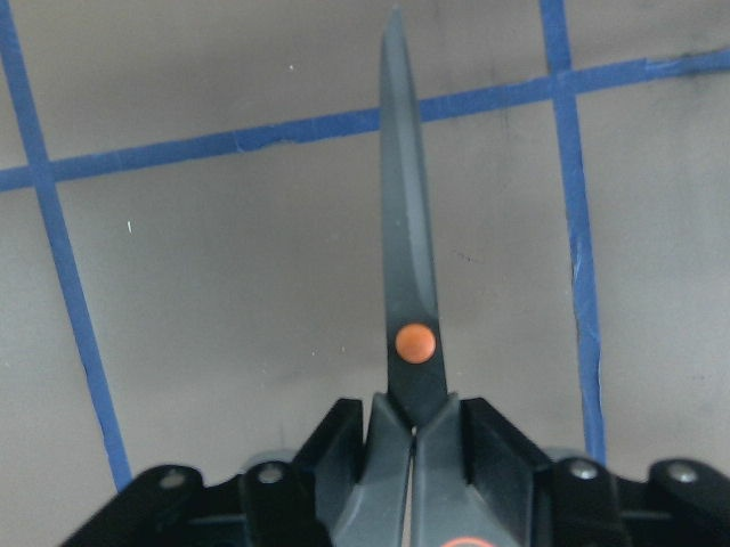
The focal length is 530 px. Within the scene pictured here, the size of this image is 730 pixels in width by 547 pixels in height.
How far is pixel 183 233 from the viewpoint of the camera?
247 mm

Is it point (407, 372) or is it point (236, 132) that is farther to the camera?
point (236, 132)

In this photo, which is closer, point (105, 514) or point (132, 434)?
point (105, 514)

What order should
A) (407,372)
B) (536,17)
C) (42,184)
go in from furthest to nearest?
1. (42,184)
2. (536,17)
3. (407,372)

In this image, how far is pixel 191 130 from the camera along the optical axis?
0.783 feet

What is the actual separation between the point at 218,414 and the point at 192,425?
0.049ft

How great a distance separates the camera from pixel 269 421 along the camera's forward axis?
26.2cm

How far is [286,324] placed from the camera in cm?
25.4

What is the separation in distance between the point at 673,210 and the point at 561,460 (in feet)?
0.593

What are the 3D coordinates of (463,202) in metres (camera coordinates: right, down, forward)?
(0.043, -0.032, 0.242)

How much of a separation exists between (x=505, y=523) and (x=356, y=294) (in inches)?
5.86

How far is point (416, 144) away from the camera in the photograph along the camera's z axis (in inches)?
5.66

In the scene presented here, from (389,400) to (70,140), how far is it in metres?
0.200

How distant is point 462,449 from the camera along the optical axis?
0.438ft

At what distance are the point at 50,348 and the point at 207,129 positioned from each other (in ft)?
0.437

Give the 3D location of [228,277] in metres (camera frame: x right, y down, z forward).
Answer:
(-0.067, 0.003, 0.251)

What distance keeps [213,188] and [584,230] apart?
0.562ft

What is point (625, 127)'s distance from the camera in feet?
0.759

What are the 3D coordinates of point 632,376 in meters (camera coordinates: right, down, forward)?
(0.126, 0.050, 0.252)

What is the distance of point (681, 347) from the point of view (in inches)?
9.79

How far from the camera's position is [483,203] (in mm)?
241

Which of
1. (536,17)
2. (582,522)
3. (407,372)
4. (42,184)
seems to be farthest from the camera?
(42,184)
